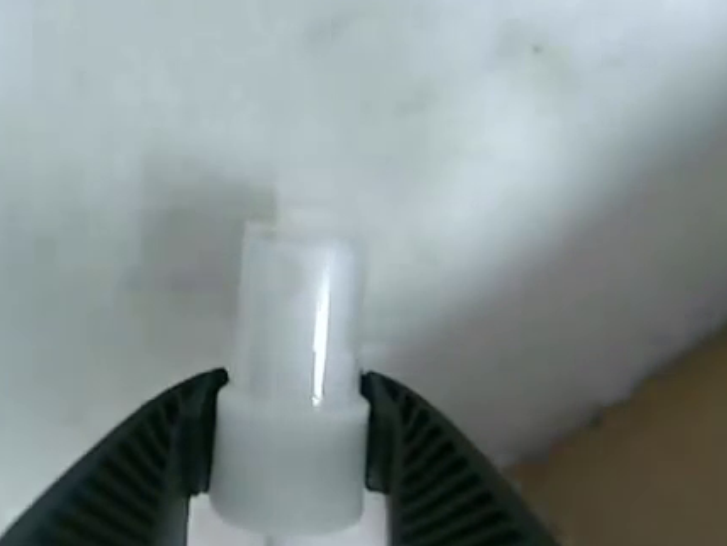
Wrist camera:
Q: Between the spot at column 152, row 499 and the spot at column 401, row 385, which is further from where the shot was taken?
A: the spot at column 401, row 385
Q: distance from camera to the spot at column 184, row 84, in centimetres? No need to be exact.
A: around 12 cm
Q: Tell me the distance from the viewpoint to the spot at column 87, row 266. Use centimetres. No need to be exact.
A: around 13 cm
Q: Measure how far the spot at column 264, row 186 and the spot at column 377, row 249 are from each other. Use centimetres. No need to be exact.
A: around 2 cm
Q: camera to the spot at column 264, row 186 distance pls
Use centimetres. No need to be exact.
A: around 13 cm
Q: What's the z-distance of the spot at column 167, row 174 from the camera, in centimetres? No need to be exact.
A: around 12 cm
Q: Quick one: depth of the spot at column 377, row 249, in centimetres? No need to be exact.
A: around 13 cm
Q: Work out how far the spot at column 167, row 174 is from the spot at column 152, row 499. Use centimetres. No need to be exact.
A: around 5 cm
